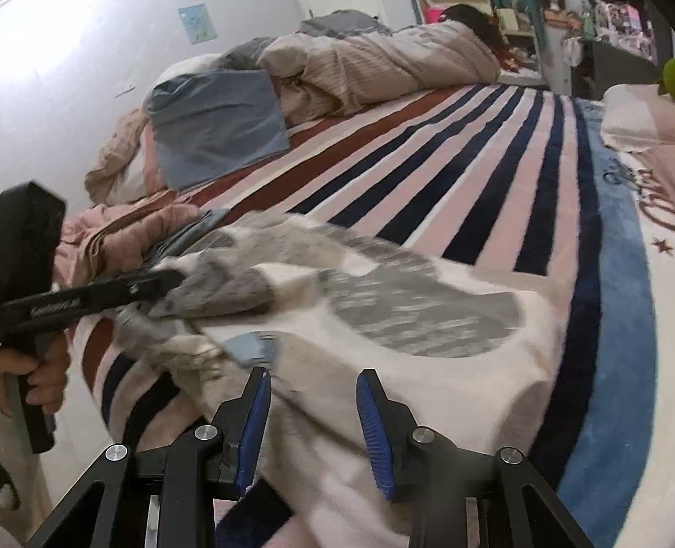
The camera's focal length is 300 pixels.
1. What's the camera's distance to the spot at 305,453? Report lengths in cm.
Looks like 11.6 centimeters.
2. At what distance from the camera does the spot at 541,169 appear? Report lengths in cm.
36.1 centimeters from the camera.
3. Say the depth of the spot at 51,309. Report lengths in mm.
Maybe 115 millimeters.
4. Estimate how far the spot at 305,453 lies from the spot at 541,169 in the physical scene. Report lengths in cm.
Looks like 47.2 centimeters.
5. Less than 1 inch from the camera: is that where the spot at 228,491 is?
Nope.
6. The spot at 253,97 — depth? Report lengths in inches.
The camera is 21.4 inches from the spot at 253,97.
